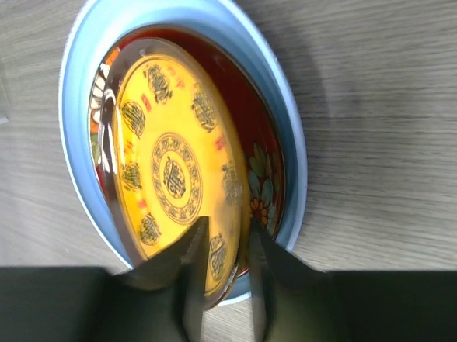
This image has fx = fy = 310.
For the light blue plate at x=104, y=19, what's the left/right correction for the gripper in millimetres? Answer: About 74 millimeters to the left.
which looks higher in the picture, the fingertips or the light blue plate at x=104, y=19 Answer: The light blue plate at x=104, y=19 is higher in the picture.
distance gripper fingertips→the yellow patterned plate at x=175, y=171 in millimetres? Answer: My estimate: 46 millimeters.
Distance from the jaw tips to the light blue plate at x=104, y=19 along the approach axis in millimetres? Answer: 109 millimeters forward.
